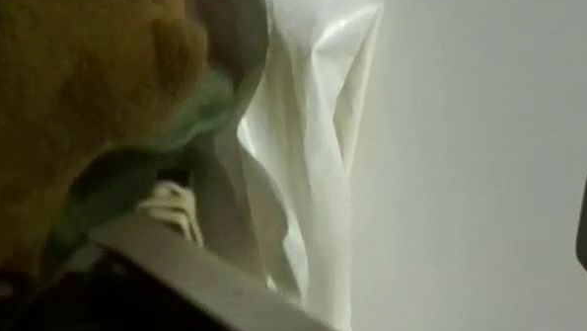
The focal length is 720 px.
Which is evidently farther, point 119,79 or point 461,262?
point 461,262

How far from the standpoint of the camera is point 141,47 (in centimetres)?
16.7

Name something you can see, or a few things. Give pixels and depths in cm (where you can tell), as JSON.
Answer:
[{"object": "brown work glove", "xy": [13, 60], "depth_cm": 16.8}, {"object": "crumpled white plastic bag", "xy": [329, 60]}]

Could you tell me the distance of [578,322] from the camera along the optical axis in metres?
0.245

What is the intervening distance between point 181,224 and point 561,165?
0.482ft

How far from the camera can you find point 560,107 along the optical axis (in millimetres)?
232

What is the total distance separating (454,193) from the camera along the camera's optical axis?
24.9 cm

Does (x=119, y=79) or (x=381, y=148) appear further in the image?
(x=381, y=148)

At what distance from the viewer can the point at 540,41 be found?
0.229 metres

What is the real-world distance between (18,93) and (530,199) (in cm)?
16.2

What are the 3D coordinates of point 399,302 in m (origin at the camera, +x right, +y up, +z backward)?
(0.037, -0.048, -0.263)

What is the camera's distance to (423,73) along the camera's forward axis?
0.797 feet

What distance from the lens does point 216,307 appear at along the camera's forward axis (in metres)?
0.096

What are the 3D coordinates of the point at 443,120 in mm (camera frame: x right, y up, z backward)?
(50, 15, -245)

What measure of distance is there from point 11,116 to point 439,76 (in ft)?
0.449

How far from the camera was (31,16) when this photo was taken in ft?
0.547

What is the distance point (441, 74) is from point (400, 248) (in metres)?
0.063
